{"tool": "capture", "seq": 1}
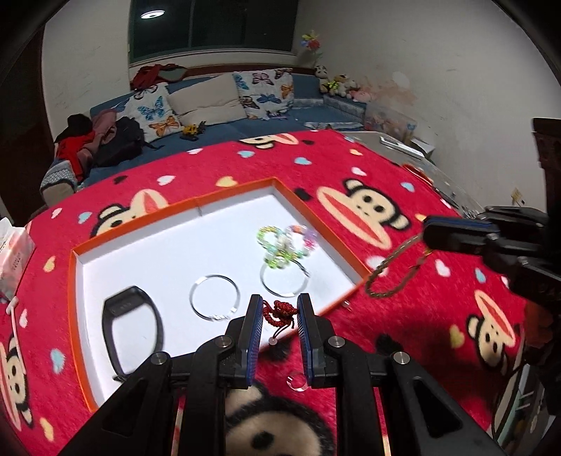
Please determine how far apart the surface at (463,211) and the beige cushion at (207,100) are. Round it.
Roughly 1.74 meters.
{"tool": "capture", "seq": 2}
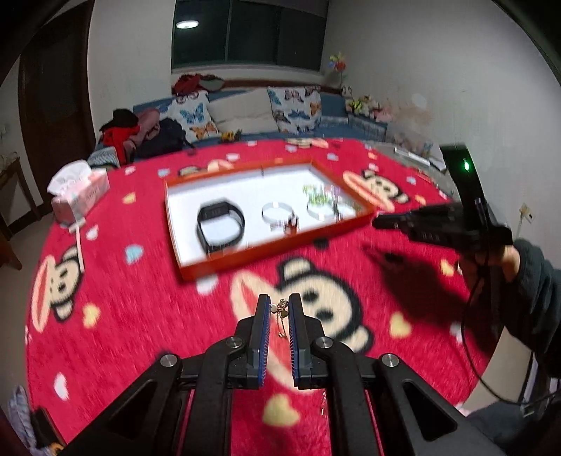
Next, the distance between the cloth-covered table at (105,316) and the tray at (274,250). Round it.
Roughly 0.23 meters.
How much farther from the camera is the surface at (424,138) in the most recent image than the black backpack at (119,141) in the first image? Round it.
0.60 meters.
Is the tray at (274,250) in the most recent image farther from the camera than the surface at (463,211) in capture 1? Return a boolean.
False
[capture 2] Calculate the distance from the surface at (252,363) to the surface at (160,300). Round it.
Roughly 0.18 meters.
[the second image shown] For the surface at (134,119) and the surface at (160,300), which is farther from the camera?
The surface at (134,119).
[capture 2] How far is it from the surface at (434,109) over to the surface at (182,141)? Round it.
Roughly 2.23 meters.
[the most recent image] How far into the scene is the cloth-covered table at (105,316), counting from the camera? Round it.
Roughly 0.18 meters.
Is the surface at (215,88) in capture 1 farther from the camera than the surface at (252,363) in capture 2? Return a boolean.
True
